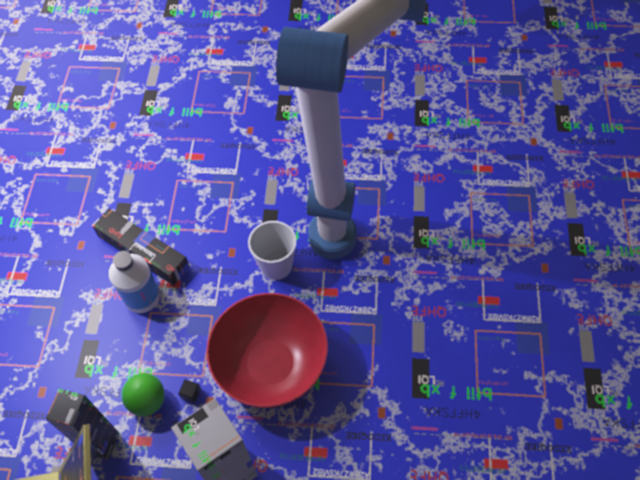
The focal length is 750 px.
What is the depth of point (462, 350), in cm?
124.1
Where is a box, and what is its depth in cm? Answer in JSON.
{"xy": [79, 414], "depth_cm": 102.4}
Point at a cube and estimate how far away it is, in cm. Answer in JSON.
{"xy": [189, 391], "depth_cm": 119.2}
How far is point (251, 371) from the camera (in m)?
1.228
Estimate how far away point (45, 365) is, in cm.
124.8
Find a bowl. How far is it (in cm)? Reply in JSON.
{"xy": [266, 350], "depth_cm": 124.6}
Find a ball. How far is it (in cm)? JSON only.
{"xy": [142, 394], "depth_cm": 115.1}
